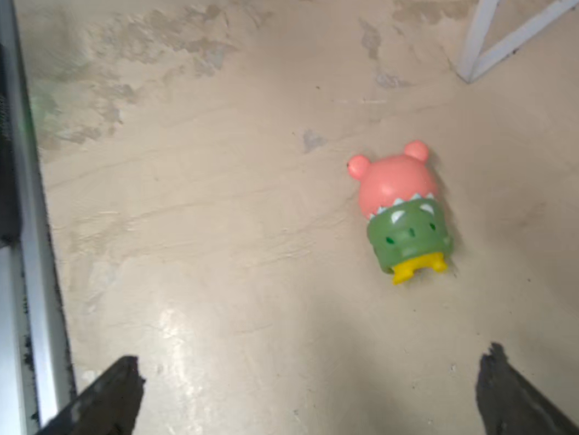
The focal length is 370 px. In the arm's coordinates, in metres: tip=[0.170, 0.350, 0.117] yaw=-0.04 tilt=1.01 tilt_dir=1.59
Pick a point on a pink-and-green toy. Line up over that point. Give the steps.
Pink-and-green toy: at (409, 238)
Going straight down, the gripper lands at: (328, 394)
Offset right in the image ~ 0.042 m
Offset up in the image ~ 0.059 m
Image right, in the arm's axes = (cos(yaw), sin(yaw)) = (cos(-0.04), sin(-0.04)) = (0.999, -0.040)
Image up, in the arm's axes = (-sin(yaw), cos(yaw)) = (0.040, 0.999)
Move = offset right * image right + offset up * image up = 0.042 * (0.999, -0.040) + 0.059 * (0.040, 0.999) = (0.044, 0.057) m
Goal = tip + move = (0.170, 0.350) + (0.044, 0.057) = (0.214, 0.407) m
Distance to move = sqrt(0.044**2 + 0.057**2) = 0.072 m
Lined up to begin with (within 0.02 m)? 0.072 >= 0.02, so no
